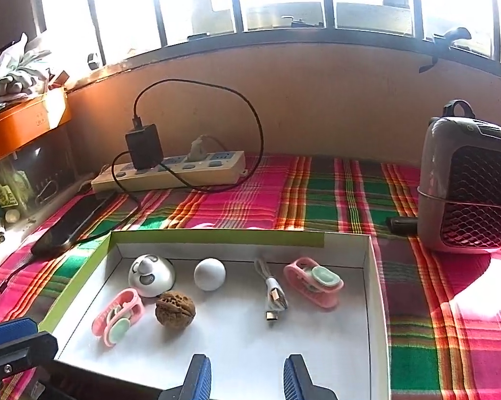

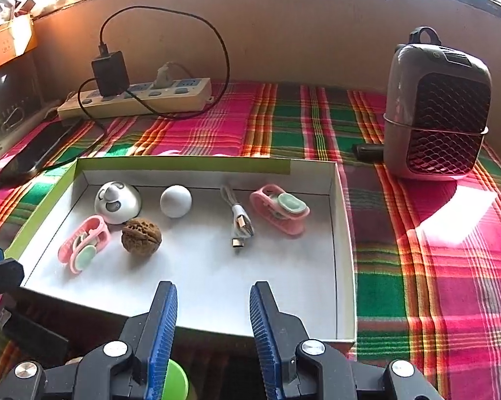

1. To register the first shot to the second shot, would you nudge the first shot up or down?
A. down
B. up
B
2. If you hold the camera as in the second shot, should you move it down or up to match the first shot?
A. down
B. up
B
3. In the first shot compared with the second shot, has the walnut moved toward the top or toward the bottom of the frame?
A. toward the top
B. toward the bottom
B
